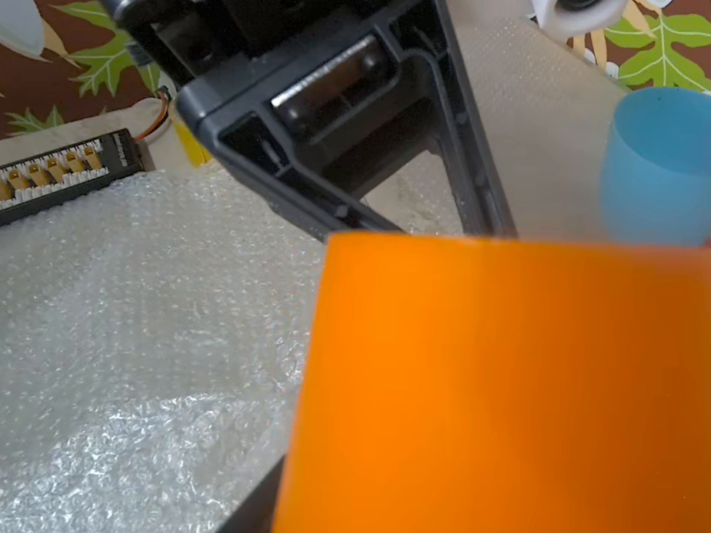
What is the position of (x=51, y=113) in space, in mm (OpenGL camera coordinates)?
(-332, 169, -655)

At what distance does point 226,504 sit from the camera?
33.6 centimetres

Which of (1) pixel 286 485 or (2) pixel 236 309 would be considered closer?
(1) pixel 286 485

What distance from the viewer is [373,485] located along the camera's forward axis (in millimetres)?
66

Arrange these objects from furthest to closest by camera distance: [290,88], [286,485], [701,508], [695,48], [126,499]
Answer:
[695,48] > [126,499] > [290,88] > [286,485] > [701,508]

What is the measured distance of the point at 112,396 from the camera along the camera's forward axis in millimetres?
393

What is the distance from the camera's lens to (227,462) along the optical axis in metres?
0.351

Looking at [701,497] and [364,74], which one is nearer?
[701,497]

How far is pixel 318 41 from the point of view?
0.378ft

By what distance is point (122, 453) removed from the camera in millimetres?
365

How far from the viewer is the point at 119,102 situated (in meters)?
0.671

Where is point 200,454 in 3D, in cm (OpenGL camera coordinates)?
(-8.8, -10.5, -35.8)

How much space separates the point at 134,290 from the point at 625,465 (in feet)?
1.433

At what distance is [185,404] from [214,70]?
29.9 centimetres

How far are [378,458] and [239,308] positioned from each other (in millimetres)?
367

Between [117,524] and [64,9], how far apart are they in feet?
1.593

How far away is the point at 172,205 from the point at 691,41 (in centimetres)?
56.4

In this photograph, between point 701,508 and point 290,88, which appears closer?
point 701,508

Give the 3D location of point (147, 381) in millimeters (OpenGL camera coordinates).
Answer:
(-132, -69, -395)

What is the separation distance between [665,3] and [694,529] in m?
0.608

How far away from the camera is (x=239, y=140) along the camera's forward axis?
0.116 meters

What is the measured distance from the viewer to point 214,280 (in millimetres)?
442

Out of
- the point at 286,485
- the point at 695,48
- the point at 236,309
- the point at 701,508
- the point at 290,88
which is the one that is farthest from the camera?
the point at 695,48
